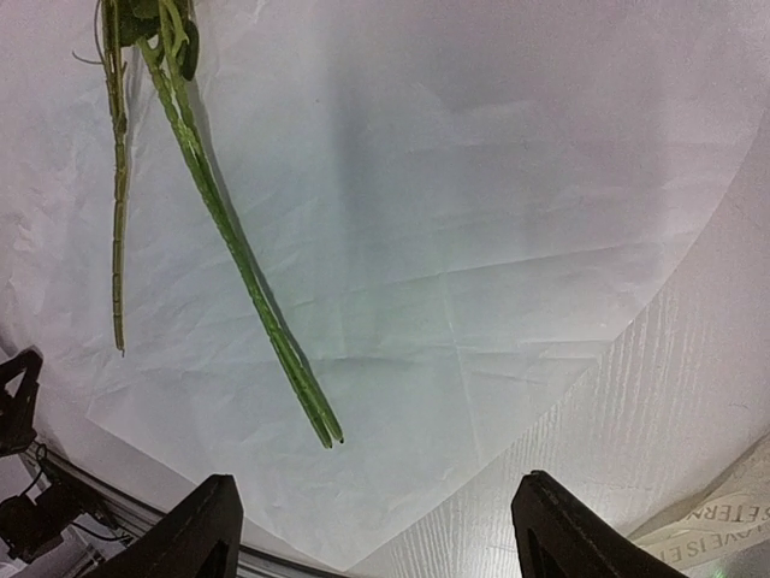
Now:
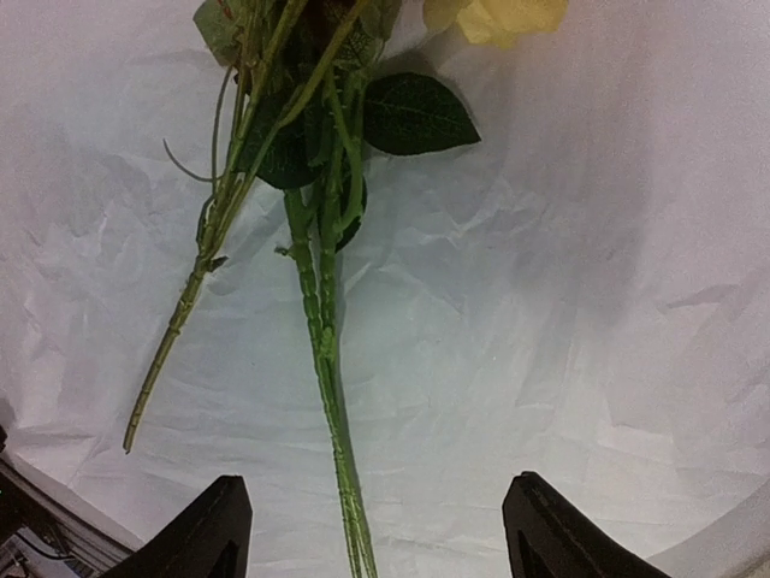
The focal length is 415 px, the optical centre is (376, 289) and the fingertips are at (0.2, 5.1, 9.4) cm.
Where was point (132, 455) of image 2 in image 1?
[128, 355]
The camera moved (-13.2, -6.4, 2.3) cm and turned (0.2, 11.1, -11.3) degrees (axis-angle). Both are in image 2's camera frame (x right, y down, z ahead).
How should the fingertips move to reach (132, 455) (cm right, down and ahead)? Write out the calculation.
In image 1: (128, 355)
Lens distortion: too large to triangulate
Depth ≈ 23.7 cm
Right of the camera ≈ -16.8 cm
Down from the camera ≈ 11.4 cm
From the fingertips = (right, down, depth) − fingertips = (-16.8, 11.4, 23.7) − (0.2, 5.1, 9.4) = (-17.0, 6.3, 14.3) cm
Between the fingers? no
